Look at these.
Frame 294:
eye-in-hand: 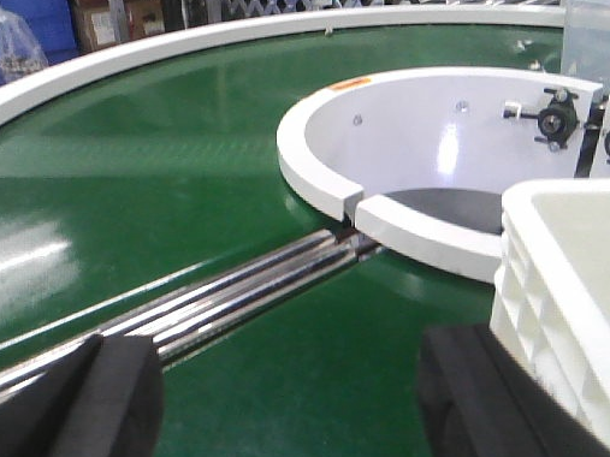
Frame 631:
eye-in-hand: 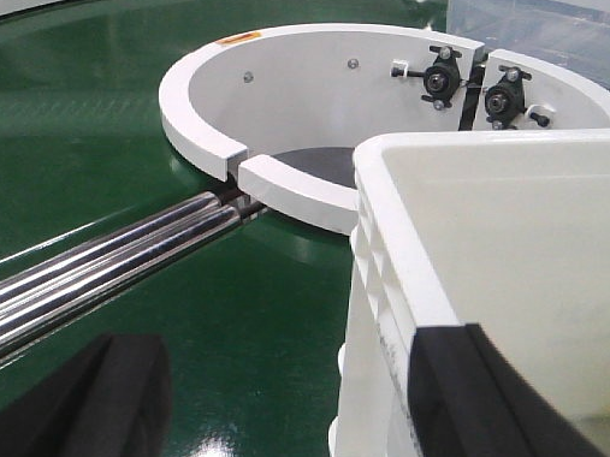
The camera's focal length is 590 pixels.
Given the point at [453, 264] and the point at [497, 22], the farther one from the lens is the point at [497, 22].
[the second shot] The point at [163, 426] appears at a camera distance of 11.3 centimeters.
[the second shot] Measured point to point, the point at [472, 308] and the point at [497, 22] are 80.5 centimeters apart.
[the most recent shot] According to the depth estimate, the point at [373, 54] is 106.5 centimeters from the camera.
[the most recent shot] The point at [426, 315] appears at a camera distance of 19.7 centimeters.
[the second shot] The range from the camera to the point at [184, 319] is 50.7 centimeters.
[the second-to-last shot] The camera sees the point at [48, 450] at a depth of 9.0 centimeters.
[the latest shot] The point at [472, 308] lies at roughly 36.3 centimeters from the camera.
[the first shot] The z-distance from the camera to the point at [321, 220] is 72.1 centimeters.
